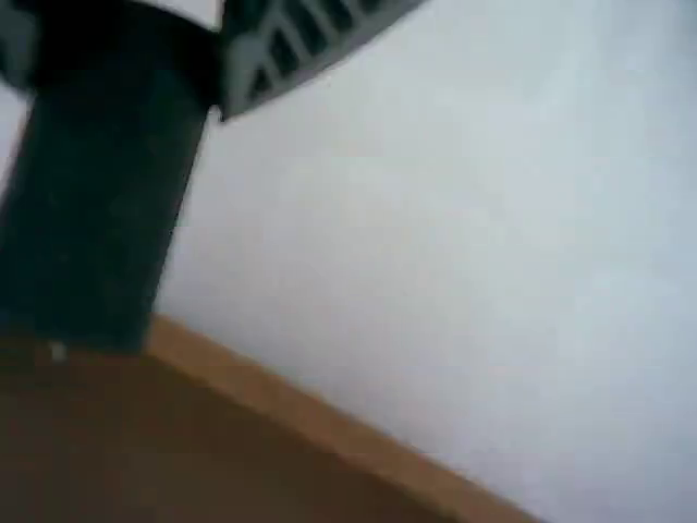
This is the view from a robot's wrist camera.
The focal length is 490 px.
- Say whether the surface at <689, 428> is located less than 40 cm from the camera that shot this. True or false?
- True.
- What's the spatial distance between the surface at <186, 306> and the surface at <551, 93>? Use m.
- 0.186 m.
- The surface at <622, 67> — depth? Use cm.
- 20.8 cm.
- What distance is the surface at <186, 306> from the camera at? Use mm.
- 229 mm.
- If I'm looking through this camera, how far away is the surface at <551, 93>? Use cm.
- 21.1 cm.
